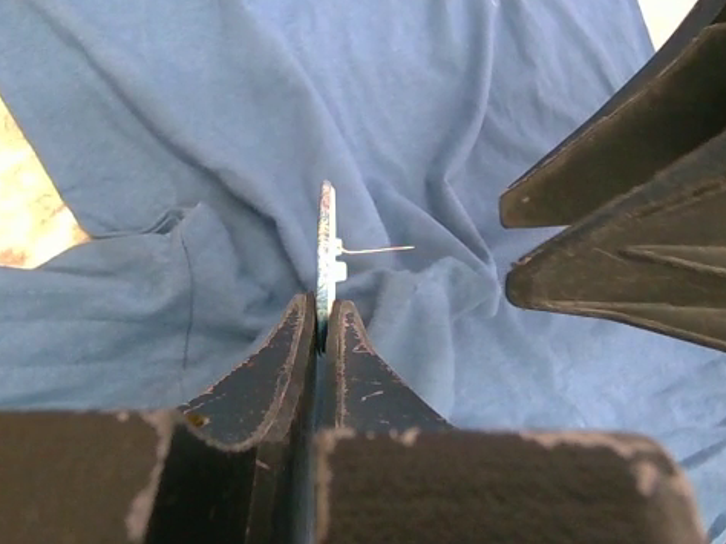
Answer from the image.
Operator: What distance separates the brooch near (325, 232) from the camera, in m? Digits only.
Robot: 0.14
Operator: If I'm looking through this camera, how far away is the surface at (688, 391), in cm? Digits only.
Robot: 38
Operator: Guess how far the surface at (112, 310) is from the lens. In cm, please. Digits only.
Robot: 21
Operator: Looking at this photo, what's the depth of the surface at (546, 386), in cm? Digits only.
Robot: 33
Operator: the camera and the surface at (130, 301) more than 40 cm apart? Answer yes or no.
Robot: no
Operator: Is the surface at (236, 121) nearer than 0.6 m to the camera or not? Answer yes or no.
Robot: yes
